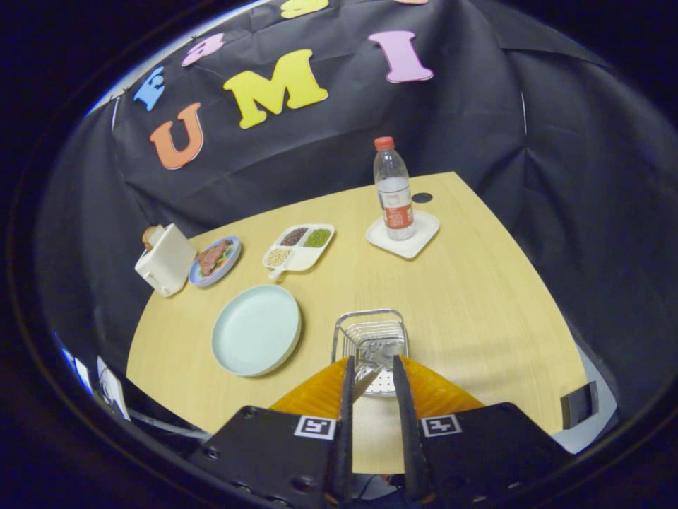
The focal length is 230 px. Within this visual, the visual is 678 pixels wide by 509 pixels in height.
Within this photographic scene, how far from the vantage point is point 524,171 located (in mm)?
627

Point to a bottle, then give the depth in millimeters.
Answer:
[393,189], 369 millimeters

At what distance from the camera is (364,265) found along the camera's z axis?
439 millimetres

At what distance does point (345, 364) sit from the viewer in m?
0.128

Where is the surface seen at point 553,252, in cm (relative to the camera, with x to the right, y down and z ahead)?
(83.9, -1.7, 60.1)

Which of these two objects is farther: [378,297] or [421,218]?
[421,218]

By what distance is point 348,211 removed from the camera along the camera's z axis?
625 millimetres

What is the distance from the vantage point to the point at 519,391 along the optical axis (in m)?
0.155

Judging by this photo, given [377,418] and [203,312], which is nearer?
[377,418]

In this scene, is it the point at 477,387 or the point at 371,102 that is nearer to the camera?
the point at 477,387

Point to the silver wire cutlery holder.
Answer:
(370, 331)

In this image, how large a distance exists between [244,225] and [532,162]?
3.731 ft

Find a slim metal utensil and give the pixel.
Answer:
(365, 385)

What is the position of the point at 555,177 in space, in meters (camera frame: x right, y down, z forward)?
(0.728, -0.329, 0.466)

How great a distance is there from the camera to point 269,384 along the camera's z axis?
0.288 metres

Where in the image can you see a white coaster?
(402, 237)

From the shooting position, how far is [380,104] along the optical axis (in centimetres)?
62.3

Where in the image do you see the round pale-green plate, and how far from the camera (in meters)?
(256, 329), 0.384 meters

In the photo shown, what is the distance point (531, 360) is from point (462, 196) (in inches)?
18.80

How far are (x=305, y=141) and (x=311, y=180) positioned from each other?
0.184m

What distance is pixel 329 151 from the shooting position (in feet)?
2.533

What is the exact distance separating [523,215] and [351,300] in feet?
2.948
